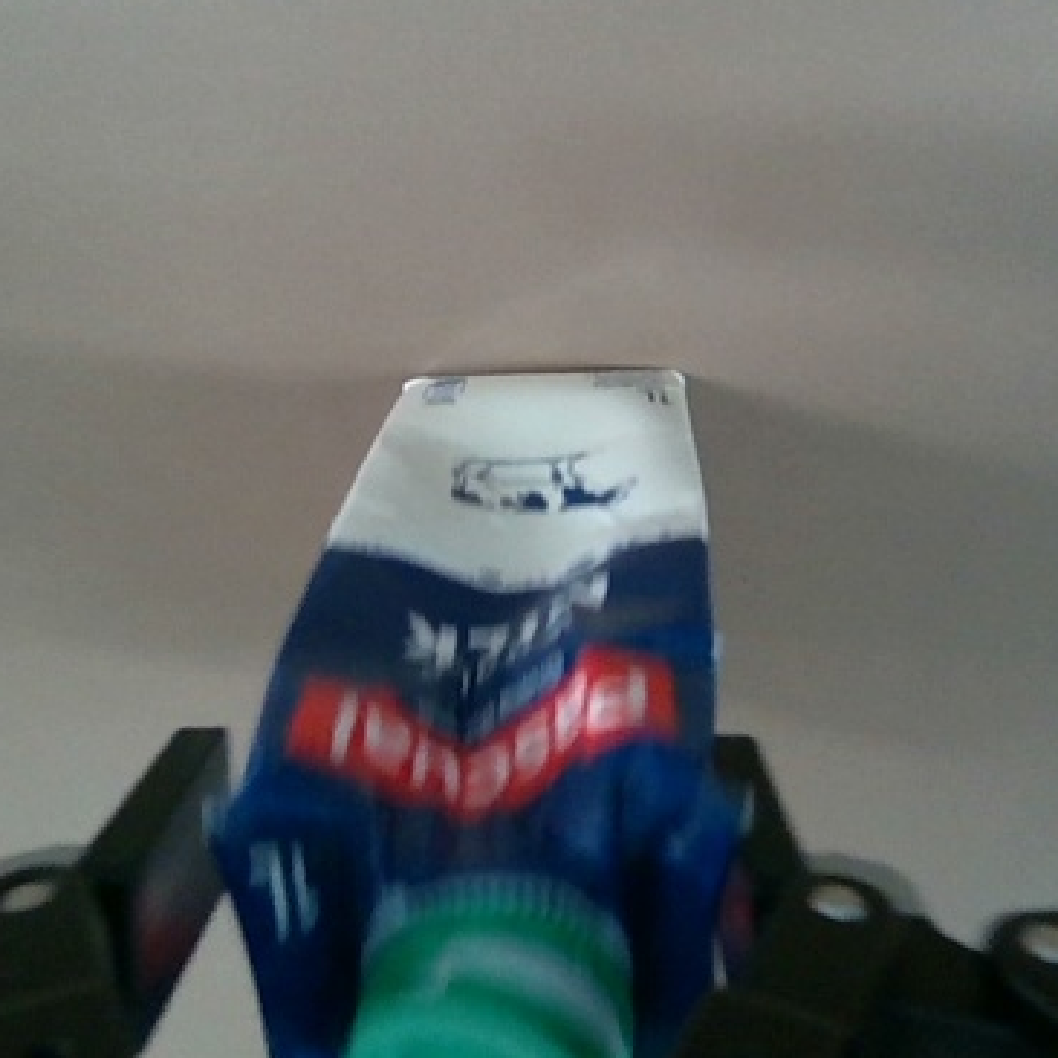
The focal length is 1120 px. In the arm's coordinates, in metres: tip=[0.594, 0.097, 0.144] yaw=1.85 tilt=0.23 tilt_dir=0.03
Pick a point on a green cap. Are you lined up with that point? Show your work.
Green cap: pixel (498, 984)
Where the gripper would land: (474, 787)
Error right in the image ≈ 0.007 m
Error up in the image ≈ 0.002 m
Image right, in the arm's axes = (cos(yaw), sin(yaw)) = (cos(1.85), sin(1.85)) = (-0.276, 0.961)
Image up, in the arm's axes = (-sin(yaw), cos(yaw)) = (-0.961, -0.276)
Move = error right × image right + error up × image up = 0.007 × (-0.276, 0.961) + 0.002 × (-0.961, -0.276) = (-0.004, 0.006) m
New position = tip + move = (0.594, 0.097) + (-0.004, 0.006) = (0.590, 0.103) m
Length of the move = √((-0.004)² + 0.006²) = 0.007 m
Lined up (within 0.02 m)? 0.007 < 0.02, so yes
